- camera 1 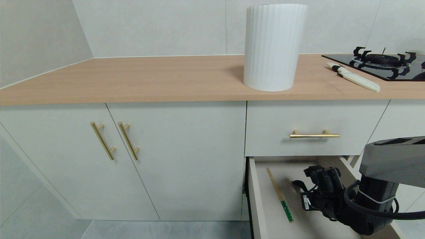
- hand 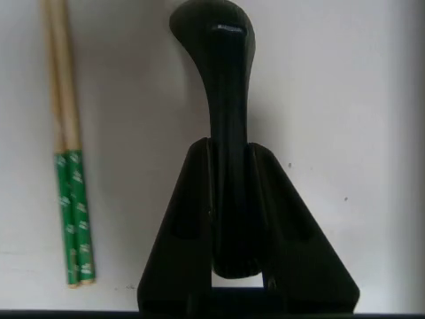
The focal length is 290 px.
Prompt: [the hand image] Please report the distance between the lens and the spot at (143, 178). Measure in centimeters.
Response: Approximately 16.9 centimetres.

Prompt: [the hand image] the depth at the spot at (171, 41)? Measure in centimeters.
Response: Approximately 17.5 centimetres.

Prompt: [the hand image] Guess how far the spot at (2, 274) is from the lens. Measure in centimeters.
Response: Approximately 15.9 centimetres.

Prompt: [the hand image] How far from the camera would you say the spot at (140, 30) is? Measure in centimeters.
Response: Approximately 17.4 centimetres.

